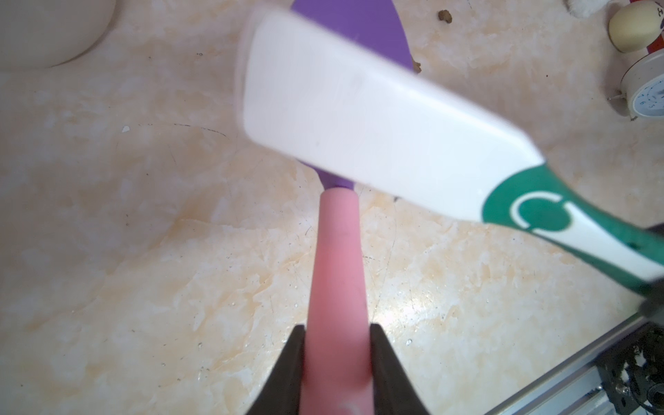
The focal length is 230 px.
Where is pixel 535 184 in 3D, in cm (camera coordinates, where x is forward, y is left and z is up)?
(7.0, -6.0, 0.6)

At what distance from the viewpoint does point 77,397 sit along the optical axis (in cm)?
19.2

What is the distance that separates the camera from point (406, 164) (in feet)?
0.226

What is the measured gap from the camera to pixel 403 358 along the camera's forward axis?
10.05 inches

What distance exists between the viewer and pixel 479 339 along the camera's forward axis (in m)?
0.277

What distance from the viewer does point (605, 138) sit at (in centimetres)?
35.8

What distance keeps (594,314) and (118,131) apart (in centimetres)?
60.2

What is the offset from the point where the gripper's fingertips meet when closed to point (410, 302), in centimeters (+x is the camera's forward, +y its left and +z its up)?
(16.9, -8.5, -5.3)

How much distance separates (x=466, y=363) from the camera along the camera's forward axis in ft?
0.886

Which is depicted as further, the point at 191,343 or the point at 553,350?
the point at 553,350

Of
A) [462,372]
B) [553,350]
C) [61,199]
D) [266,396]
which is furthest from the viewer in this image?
[553,350]

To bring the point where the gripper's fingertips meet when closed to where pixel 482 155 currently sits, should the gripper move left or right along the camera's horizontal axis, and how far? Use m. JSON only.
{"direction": "right", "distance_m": 0.041}

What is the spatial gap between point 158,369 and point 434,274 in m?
0.288

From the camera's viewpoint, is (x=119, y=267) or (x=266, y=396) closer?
(x=266, y=396)

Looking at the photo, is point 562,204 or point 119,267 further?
point 119,267

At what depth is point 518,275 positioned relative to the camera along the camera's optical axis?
0.978 ft

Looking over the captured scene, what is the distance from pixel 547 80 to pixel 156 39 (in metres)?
0.506

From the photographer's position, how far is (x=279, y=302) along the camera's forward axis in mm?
234

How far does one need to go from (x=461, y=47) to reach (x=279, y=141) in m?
0.362

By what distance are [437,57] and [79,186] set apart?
0.410 metres

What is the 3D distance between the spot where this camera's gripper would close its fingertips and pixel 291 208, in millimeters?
165

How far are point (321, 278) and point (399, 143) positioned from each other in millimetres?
53

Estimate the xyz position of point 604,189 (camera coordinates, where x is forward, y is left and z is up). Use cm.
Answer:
(34.5, -40.0, 2.1)

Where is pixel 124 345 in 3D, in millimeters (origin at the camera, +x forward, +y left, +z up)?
(202, 184, -115)

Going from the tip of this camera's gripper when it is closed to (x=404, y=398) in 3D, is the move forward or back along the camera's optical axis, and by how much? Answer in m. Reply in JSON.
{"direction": "back", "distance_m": 0.035}

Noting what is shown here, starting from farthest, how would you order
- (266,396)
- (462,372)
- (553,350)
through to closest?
(553,350)
(462,372)
(266,396)

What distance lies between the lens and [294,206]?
24.7 cm
